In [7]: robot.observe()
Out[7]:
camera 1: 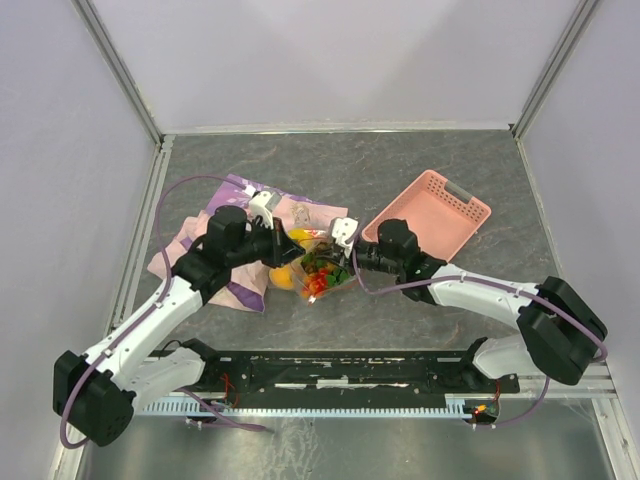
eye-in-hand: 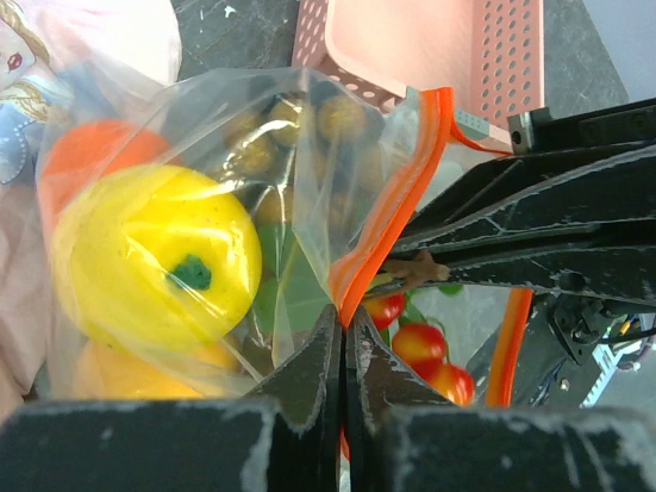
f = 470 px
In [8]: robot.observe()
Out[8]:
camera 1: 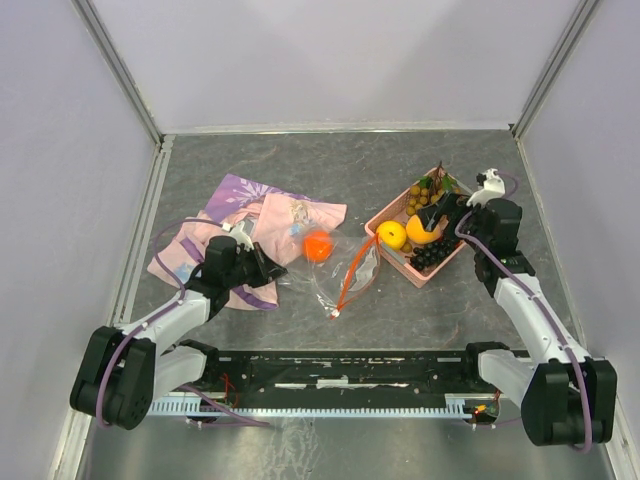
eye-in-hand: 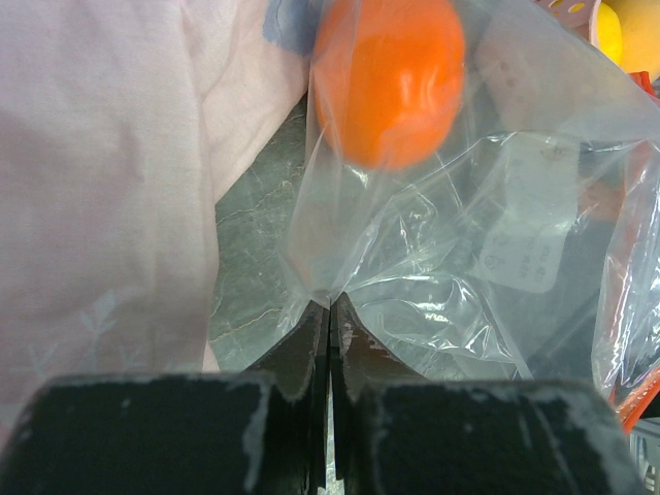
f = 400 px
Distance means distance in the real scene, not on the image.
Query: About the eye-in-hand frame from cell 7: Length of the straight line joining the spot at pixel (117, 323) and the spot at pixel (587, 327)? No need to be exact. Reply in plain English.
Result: Somewhere around 47 cm.
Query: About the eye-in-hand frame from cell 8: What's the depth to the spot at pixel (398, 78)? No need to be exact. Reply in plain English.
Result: 16 cm or so.
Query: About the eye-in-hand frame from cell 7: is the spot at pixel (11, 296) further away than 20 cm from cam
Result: Yes
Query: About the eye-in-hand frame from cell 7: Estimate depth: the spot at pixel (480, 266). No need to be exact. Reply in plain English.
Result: I'd estimate 16 cm.
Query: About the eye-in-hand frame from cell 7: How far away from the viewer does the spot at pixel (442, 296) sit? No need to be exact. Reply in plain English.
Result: 41 cm from the camera.
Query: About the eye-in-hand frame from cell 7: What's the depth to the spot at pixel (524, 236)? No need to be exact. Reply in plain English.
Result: Around 16 cm.
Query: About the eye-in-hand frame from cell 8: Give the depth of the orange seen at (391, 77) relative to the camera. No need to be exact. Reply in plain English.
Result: It's roughly 16 cm from the lens.
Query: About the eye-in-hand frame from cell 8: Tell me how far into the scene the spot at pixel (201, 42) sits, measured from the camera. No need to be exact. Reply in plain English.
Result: It's about 14 cm away.
